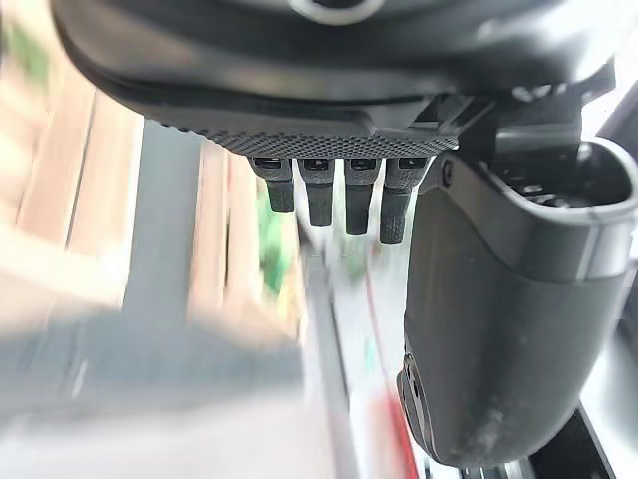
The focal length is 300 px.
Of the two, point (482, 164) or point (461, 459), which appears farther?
point (461, 459)

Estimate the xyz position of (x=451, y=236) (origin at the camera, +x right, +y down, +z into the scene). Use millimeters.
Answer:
(29, -4, 76)

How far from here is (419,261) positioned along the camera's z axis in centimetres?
9.6

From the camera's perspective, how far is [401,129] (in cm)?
6.3

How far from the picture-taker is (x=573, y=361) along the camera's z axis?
0.067 metres

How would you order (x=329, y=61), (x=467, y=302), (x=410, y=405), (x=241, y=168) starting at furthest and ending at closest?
(x=241, y=168) → (x=410, y=405) → (x=467, y=302) → (x=329, y=61)

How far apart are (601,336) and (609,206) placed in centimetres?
2.9

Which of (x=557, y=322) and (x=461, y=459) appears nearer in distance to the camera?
(x=557, y=322)

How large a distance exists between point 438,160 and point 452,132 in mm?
10

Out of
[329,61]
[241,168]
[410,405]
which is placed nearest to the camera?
[329,61]

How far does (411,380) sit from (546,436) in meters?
0.045

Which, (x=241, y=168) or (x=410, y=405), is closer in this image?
(x=410, y=405)

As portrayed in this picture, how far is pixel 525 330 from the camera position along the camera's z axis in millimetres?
65

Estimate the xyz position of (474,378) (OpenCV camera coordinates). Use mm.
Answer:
(37, 34, 80)

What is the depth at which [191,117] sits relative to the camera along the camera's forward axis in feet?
0.195

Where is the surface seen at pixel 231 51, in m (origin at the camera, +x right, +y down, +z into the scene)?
(-0.016, -0.032, 0.049)

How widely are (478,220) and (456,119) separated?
2.1 cm

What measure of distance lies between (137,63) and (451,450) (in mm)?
132

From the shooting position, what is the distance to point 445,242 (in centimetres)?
7.9

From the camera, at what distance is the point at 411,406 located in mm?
123

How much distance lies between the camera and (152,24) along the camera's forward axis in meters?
0.048

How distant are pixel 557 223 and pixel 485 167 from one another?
1.7 centimetres

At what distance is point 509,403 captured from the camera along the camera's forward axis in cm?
7.8
